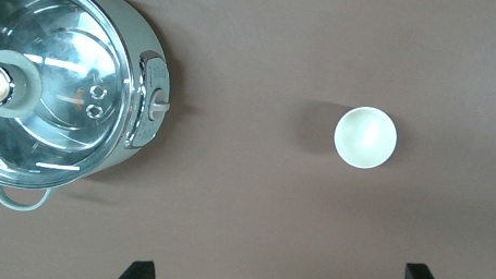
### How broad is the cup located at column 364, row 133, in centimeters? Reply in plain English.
Edge to edge, the cup located at column 364, row 133 spans 7.6 centimeters.

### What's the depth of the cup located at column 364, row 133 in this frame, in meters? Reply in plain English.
The z-distance from the camera to the cup located at column 364, row 133 is 0.537 meters.

